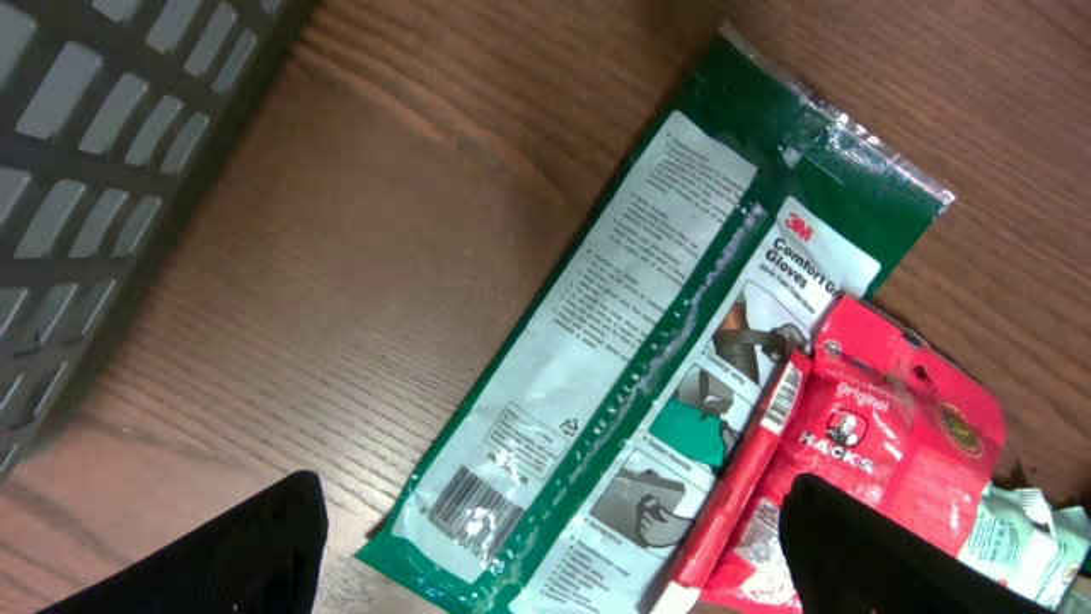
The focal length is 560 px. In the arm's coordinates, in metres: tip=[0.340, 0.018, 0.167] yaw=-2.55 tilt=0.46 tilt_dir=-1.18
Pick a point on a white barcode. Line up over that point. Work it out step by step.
White barcode: at (474, 514)
Going straight down, the gripper lands at: (513, 376)
Gap right in the image ~ -0.017 m
Gap up in the image ~ -0.065 m
Image right, in the arm's axes = (cos(yaw), sin(yaw)) = (cos(-2.55), sin(-2.55)) = (-0.830, -0.558)
Image up, in the arm's axes = (-sin(yaw), cos(yaw)) = (0.558, -0.830)
Move = gap right * image right + gap up * image up = -0.017 * (-0.830, -0.558) + (-0.065) * (0.558, -0.830) = (-0.022, 0.063) m
New position = tip + move = (0.340, 0.018) + (-0.022, 0.063) = (0.318, 0.081) m
Distance to move = sqrt((-0.022)**2 + 0.063**2) = 0.067 m
Lined up before the move (within 0.02 m)? 0.067 >= 0.02, so no
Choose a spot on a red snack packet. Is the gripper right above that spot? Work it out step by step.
Red snack packet: at (895, 428)
Going straight down, the gripper lands at: (513, 376)
Gap right in the image ~ 0.171 m
Gap up in the image ~ -0.021 m
Image right, in the arm's axes = (cos(yaw), sin(yaw)) = (cos(-2.55), sin(-2.55)) = (-0.830, -0.558)
Image up, in the arm's axes = (-sin(yaw), cos(yaw)) = (0.558, -0.830)
Move = gap right * image right + gap up * image up = 0.171 * (-0.830, -0.558) + (-0.021) * (0.558, -0.830) = (-0.154, -0.078) m
New position = tip + move = (0.340, 0.018) + (-0.154, -0.078) = (0.186, -0.060) m
Distance to move = sqrt((-0.154)**2 + (-0.078)**2) = 0.173 m
Lined up (within 0.02 m)? 0.173 >= 0.02, so no
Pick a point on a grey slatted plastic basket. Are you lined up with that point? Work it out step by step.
Grey slatted plastic basket: at (133, 75)
Going straight down, the gripper lands at: (513, 376)
Gap right in the image ~ -0.114 m
Gap up in the image ~ 0.099 m
Image right, in the arm's axes = (cos(yaw), sin(yaw)) = (cos(-2.55), sin(-2.55)) = (-0.830, -0.558)
Image up, in the arm's axes = (-sin(yaw), cos(yaw)) = (0.558, -0.830)
Move = gap right * image right + gap up * image up = -0.114 * (-0.830, -0.558) + 0.099 * (0.558, -0.830) = (0.150, -0.019) m
New position = tip + move = (0.340, 0.018) + (0.150, -0.019) = (0.490, -0.001) m
Distance to move = sqrt(0.150**2 + (-0.019)**2) = 0.151 m
Lined up (within 0.02 m)? 0.151 >= 0.02, so no
